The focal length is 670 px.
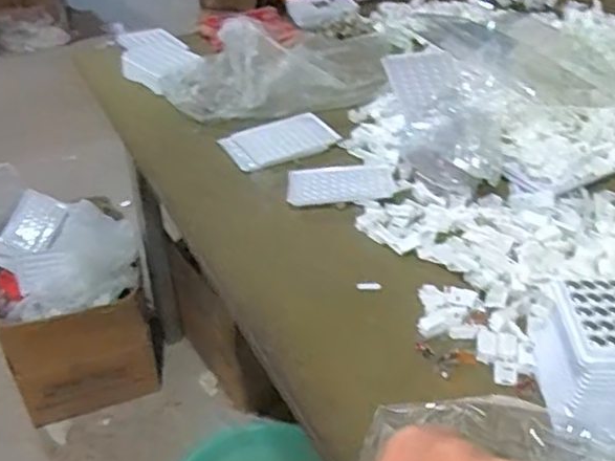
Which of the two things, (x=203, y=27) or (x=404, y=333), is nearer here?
(x=404, y=333)

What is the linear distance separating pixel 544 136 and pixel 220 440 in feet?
2.720

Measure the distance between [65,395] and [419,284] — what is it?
95.9 cm

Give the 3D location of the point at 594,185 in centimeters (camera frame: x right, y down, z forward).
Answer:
(35.5, -5.5, 82.2)

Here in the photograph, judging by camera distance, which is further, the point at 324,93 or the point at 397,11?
the point at 397,11

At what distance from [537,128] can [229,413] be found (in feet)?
3.002

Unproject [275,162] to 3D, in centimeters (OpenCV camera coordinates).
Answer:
(-4.4, -9.1, 90.0)

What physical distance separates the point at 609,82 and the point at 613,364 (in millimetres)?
588

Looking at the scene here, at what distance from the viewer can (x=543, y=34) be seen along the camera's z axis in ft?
3.625

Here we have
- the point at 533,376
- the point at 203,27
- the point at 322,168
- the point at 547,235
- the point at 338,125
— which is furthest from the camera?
the point at 203,27

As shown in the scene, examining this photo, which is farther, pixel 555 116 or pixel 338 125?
pixel 338 125

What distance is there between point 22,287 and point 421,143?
3.122 ft

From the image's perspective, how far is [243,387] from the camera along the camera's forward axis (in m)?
1.434

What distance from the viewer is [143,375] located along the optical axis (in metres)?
1.458

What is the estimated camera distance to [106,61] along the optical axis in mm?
1137

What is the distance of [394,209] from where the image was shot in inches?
31.25

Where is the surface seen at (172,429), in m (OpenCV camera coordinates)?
(-0.298, 0.439, 1.471)

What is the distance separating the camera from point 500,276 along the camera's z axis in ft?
2.227

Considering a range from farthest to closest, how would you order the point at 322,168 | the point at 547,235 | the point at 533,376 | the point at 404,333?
the point at 322,168
the point at 547,235
the point at 404,333
the point at 533,376

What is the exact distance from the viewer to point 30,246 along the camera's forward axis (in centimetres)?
142.1

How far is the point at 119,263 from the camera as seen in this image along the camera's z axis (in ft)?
4.468

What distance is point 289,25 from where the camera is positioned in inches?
50.95

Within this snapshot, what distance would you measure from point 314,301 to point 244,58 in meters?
0.493
